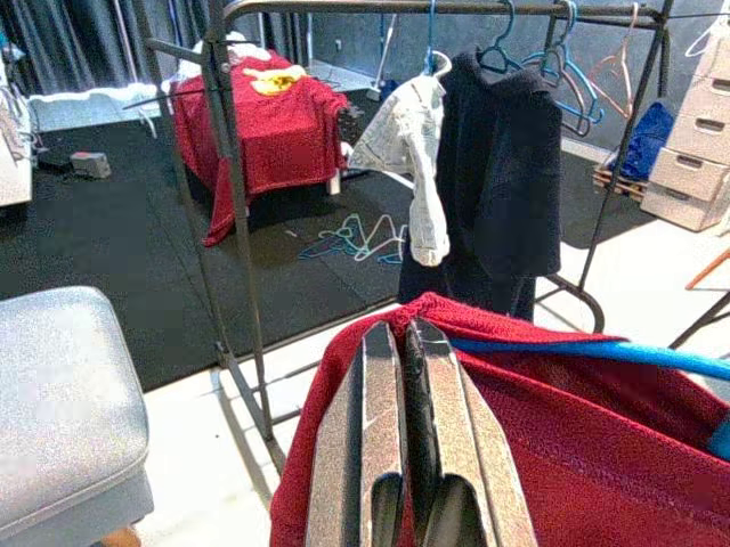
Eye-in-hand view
How far is the spot at <139, 489> from where the picture was taken?
About 30.0 inches.
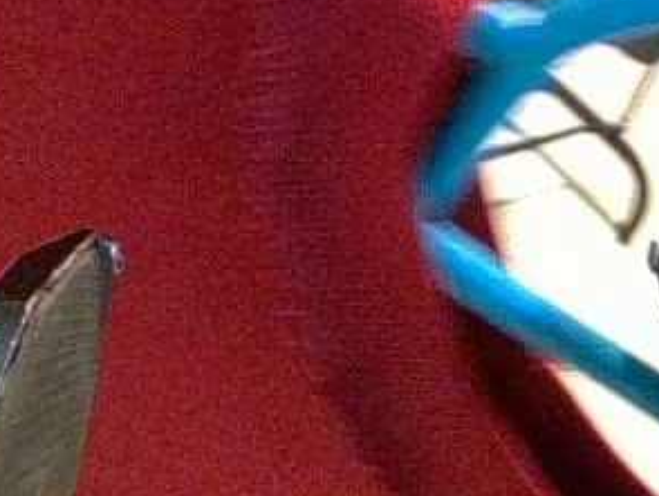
How far is the spot at <395, 86> from where the picture was taken?
About 3.8 inches.
